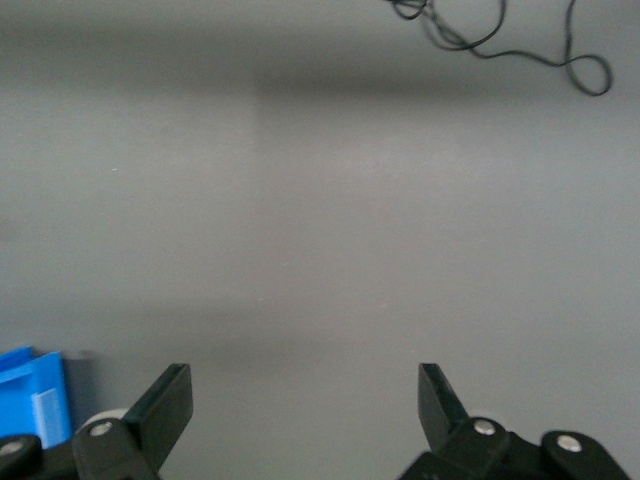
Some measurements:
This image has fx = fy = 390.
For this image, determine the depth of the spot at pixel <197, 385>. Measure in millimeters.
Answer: 610mm
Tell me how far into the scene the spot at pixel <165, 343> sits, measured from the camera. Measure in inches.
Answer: 23.8in
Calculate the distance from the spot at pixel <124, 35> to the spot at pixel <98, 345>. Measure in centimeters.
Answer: 47.3cm
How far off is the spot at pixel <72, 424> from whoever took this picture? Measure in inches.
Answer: 24.2in
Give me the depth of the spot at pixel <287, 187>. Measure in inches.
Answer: 23.0in
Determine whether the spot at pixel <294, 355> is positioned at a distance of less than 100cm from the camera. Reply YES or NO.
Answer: YES
